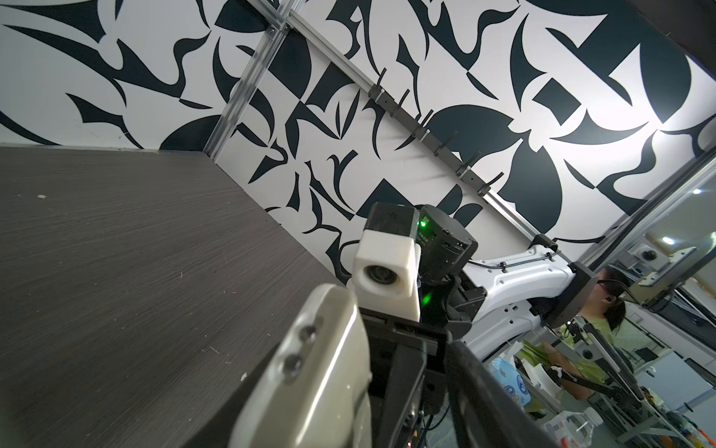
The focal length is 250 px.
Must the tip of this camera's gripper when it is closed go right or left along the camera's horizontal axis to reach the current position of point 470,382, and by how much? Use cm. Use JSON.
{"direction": "right", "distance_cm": 3.1}

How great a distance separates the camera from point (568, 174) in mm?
632

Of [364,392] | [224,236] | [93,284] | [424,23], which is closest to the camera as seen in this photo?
[364,392]

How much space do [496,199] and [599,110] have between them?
0.297 metres

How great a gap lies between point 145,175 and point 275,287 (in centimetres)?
35.4

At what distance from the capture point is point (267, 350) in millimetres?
428

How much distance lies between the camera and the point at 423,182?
27.74 inches

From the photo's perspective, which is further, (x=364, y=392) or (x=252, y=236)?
(x=252, y=236)

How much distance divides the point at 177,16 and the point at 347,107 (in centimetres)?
39.6

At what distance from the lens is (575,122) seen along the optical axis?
0.610m

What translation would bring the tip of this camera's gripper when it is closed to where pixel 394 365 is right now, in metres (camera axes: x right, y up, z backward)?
(0.018, -0.036, -0.059)

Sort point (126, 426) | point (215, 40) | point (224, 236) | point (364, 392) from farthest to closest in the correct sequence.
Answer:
point (215, 40) > point (224, 236) > point (126, 426) > point (364, 392)

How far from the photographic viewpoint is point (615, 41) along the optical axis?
568 mm

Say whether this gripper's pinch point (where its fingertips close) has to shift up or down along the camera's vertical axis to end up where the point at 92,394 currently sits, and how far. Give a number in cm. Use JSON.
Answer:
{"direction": "down", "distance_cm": 12.7}

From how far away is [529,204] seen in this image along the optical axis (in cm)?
65.9

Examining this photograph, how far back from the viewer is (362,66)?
0.683 metres

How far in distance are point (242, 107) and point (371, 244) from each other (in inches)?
31.24

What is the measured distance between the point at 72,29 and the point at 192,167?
0.306 meters

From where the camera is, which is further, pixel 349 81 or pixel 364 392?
pixel 349 81

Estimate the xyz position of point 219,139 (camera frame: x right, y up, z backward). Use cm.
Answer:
(-45.6, 21.3, -76.9)

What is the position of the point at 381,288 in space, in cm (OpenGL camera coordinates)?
(0.8, -4.0, -14.4)

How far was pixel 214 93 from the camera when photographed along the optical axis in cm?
68.5

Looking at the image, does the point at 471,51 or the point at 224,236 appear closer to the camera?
the point at 224,236

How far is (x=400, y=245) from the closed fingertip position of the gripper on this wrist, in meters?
0.057

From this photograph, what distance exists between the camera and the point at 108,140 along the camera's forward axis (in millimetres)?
534

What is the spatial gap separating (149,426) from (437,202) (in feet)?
2.173

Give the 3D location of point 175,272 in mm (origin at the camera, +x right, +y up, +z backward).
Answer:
(-322, -92, -420)
